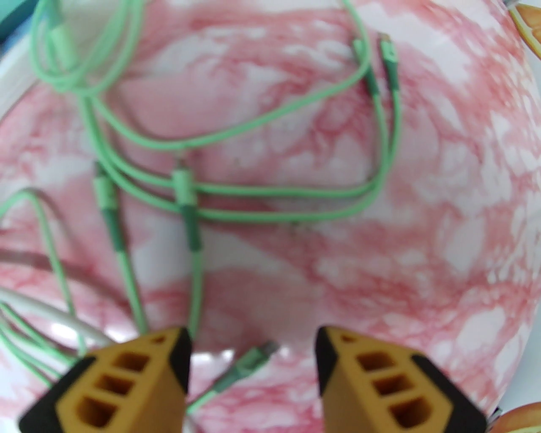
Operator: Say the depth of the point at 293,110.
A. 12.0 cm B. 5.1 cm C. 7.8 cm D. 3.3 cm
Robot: A. 12.0 cm
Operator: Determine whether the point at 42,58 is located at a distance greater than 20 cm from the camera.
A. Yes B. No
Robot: B. No
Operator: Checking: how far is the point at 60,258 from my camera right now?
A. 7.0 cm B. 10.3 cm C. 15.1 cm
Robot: B. 10.3 cm
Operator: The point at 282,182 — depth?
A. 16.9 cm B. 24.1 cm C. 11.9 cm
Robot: C. 11.9 cm
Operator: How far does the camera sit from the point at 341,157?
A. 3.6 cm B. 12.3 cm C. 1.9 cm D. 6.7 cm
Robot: B. 12.3 cm
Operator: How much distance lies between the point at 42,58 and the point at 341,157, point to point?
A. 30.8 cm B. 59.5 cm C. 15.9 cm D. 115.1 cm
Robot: C. 15.9 cm
